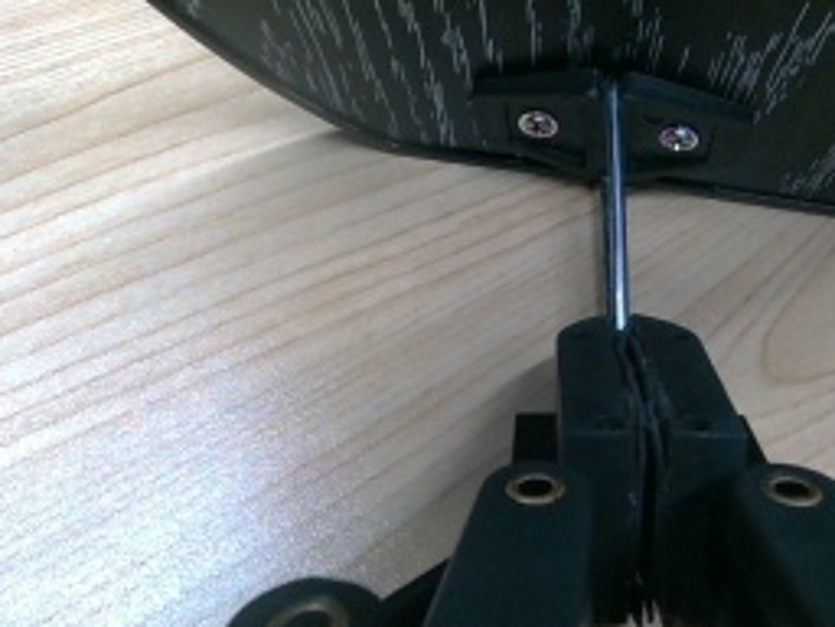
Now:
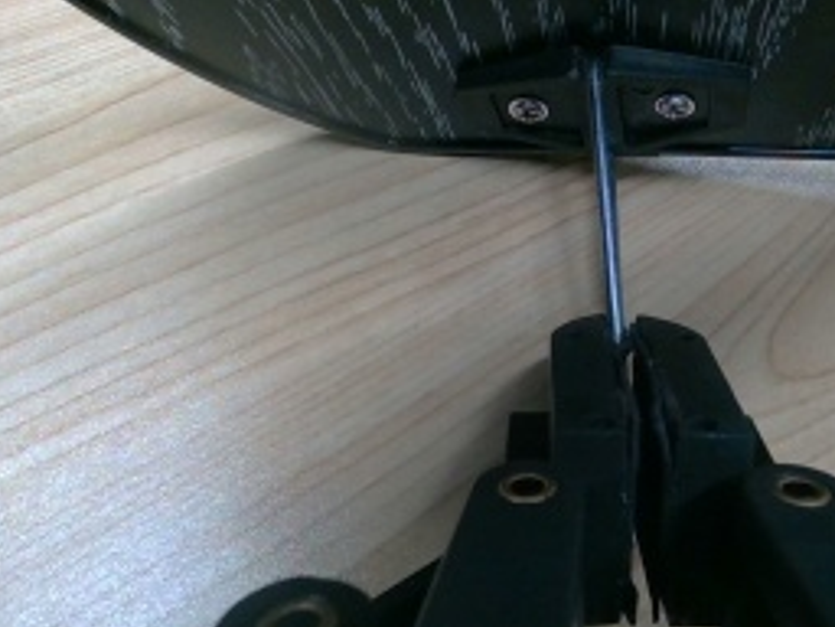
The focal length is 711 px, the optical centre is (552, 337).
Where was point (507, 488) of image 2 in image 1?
[515, 488]
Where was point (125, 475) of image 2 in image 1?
[122, 466]
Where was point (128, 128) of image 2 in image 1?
[126, 120]
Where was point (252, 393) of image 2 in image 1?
[252, 387]
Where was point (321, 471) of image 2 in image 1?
[321, 466]
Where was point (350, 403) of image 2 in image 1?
[350, 398]
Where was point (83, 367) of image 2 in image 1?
[79, 357]
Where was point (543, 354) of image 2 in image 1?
[547, 354]
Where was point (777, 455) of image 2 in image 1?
[771, 455]
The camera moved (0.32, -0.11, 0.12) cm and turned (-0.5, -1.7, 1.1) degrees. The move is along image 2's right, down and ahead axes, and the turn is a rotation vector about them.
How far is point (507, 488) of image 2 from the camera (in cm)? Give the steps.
In image 1: (515, 488)
Lens distortion: small
Without the rotation = (515, 488) rotated by (0.5, 1.7, -1.1) degrees = (539, 482)
Disparity in x = 539 - 507 = 32 px
Pixels from centre = 539 - 552 = -13 px
Depth = (focal length · move right - pixels from centre · move ahead) / disparity = (711 · 0.32 - (-13) · 0.12) / 32 = (227.52 - (-1.56)) / 32 = 229.08 / 32 = 7.2 cm
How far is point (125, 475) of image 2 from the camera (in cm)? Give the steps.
In image 1: (122, 466)
Lens distortion: small
Without the rotation = (122, 466) rotated by (0.5, 1.7, -1.1) degrees = (153, 465)
Disparity in x = 153 - 125 = 28 px
Pixels from centre = 153 - 552 = -399 px
Depth = (focal length · move right - pixels from centre · move ahead) / disparity = (711 · 0.32 - (-399) · 0.12) / 28 = (227.52 - (-47.88)) / 28 = 275.4 / 28 = 9.8 cm
